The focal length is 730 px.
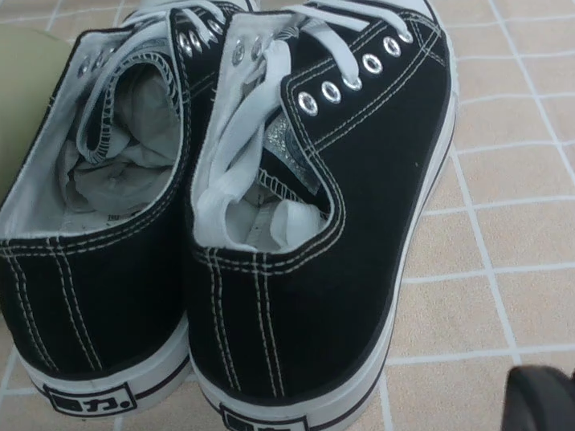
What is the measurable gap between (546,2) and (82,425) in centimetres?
35.6

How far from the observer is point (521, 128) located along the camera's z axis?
363 mm

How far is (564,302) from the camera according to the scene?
281 mm

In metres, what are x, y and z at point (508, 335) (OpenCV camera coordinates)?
(0.082, 0.045, 0.272)

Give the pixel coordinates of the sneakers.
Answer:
(319,272)

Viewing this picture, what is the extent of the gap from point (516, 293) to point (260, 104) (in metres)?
0.144

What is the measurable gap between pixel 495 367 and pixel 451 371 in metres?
0.015

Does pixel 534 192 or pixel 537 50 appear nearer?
pixel 534 192

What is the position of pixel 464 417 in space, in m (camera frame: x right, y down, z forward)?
(0.061, 0.070, 0.249)

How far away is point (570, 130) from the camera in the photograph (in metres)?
0.357

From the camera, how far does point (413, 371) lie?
0.870ft

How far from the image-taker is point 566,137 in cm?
35.3

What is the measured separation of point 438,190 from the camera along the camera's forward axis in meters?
0.335

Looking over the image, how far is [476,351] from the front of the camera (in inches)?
10.58

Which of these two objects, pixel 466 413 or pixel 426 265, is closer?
pixel 466 413

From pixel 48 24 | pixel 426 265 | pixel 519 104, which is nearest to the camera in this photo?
pixel 426 265

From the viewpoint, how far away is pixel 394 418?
25.1cm

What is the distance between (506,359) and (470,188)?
0.315ft
